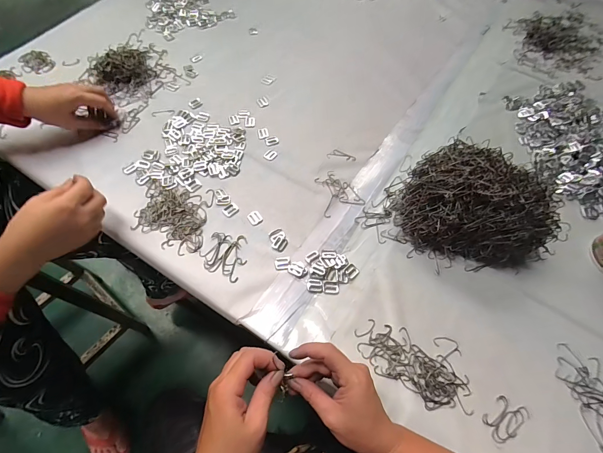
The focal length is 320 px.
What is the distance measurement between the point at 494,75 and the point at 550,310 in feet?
1.620

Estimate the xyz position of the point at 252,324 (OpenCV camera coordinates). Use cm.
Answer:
(-6.5, 13.0, 41.0)

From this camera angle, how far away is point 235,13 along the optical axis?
2.383ft

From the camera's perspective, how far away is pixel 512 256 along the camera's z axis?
0.463m

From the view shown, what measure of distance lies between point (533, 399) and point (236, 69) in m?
0.721

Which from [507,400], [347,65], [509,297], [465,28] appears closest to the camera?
[507,400]

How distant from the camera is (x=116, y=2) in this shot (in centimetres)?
70.8

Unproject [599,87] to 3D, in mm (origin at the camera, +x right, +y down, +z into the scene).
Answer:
(627, -291, 707)

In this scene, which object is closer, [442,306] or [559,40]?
[442,306]

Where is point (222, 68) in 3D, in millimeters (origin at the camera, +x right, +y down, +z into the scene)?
(-161, -316, 644)

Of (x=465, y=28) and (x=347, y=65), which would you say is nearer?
(x=347, y=65)

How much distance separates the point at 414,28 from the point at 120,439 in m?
1.422

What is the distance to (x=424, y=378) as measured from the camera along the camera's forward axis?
0.390 m

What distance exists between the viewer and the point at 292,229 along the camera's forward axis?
0.481 meters

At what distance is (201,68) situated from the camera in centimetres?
64.2

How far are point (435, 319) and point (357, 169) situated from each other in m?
0.265

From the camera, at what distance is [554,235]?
449 millimetres

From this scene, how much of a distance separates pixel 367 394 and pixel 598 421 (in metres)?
0.317

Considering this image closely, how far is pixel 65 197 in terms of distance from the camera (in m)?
0.372

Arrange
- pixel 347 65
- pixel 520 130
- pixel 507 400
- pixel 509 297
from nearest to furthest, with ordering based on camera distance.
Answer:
pixel 507 400
pixel 509 297
pixel 520 130
pixel 347 65

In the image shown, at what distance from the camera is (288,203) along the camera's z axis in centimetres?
50.1

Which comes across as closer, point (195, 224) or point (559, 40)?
point (195, 224)

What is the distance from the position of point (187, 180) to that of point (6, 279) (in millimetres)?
260
